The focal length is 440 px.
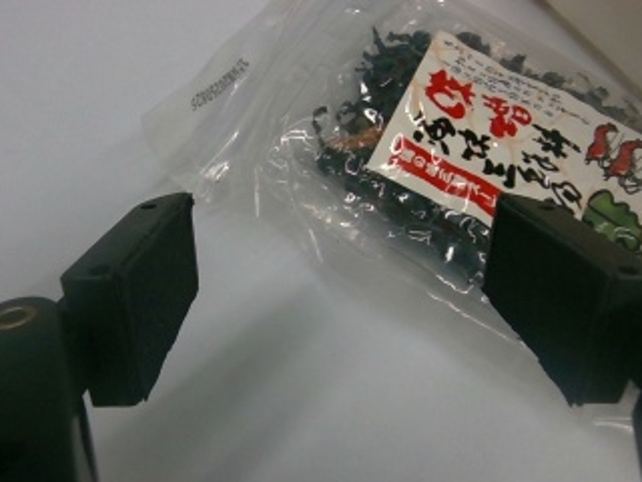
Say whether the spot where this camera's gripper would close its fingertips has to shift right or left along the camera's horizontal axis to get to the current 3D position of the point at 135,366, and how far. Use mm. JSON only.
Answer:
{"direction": "left", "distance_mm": 35}

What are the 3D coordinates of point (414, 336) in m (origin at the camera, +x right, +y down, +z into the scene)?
(0.034, 0.035, 0.161)

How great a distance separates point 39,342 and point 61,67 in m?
0.149

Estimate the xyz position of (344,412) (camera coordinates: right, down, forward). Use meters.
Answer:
(0.008, 0.057, 0.143)

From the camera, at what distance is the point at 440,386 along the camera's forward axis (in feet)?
0.513

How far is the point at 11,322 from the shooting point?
67 mm

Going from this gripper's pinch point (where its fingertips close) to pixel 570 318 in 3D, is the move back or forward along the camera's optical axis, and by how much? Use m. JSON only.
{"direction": "back", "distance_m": 0.025}

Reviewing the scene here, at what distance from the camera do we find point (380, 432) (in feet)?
0.472

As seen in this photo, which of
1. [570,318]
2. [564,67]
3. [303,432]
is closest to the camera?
[570,318]

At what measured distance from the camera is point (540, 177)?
0.179m

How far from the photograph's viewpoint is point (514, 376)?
166 millimetres

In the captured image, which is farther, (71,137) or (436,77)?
(436,77)

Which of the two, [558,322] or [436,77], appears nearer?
[558,322]

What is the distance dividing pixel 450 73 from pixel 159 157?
13.3cm

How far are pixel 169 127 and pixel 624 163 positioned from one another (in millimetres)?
197

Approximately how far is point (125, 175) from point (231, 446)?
100mm

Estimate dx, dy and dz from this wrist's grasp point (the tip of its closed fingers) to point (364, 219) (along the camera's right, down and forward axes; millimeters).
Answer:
(13, -3, 54)

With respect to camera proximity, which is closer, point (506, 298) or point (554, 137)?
point (506, 298)

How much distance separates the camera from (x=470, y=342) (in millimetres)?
166

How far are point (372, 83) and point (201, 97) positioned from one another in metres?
0.071

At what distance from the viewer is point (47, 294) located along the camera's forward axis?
0.134 meters

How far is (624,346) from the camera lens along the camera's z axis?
78 mm

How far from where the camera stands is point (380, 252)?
0.163 m

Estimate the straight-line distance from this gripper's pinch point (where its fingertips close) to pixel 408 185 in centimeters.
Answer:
6.6

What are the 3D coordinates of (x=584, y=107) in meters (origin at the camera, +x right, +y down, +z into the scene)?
(0.127, -0.064, 0.210)

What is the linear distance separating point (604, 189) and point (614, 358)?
131 mm

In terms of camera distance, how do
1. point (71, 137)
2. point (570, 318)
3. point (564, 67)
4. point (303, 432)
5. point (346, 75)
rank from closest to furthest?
point (570, 318)
point (303, 432)
point (71, 137)
point (346, 75)
point (564, 67)
